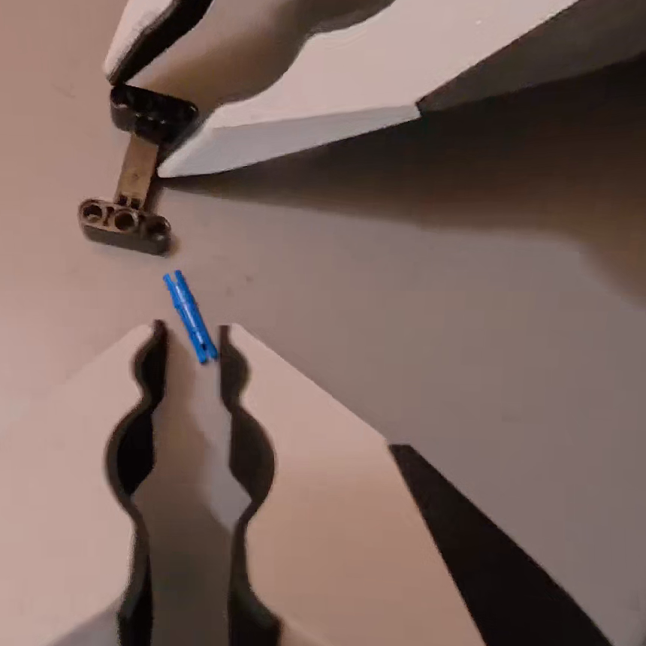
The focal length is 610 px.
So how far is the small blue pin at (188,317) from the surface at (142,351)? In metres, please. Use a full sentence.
The direct distance between the small blue pin at (188,317) and the surface at (142,351) works out to 0.031 metres.
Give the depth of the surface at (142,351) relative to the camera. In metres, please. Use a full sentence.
The surface at (142,351) is at a depth of 0.118 metres.
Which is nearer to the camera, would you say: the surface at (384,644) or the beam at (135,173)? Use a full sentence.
The nearer to the camera, of the surface at (384,644) and the beam at (135,173), is the surface at (384,644).
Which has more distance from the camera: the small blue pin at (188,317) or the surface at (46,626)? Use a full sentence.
Of the surface at (46,626) and the small blue pin at (188,317), the one sitting further away is the small blue pin at (188,317).
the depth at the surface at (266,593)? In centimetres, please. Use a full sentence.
Seen from the camera, the surface at (266,593) lies at a depth of 6.9 centimetres.
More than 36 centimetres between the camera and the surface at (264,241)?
no
